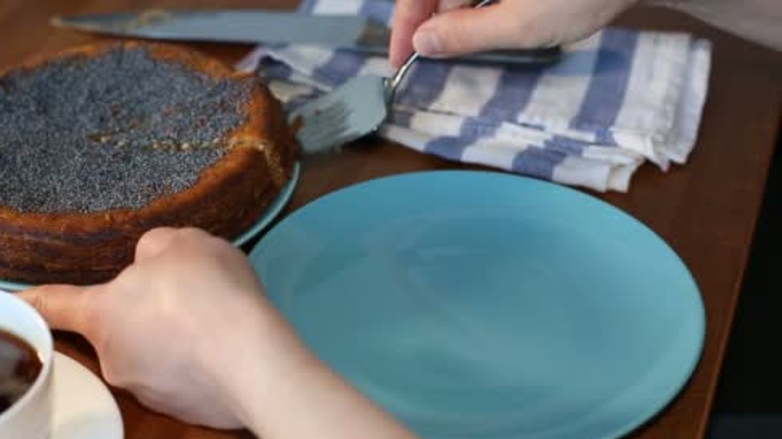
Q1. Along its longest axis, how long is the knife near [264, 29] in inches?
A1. 12.6

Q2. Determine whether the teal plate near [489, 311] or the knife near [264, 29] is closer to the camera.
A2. teal plate

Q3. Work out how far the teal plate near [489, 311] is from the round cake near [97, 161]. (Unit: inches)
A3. 8.8

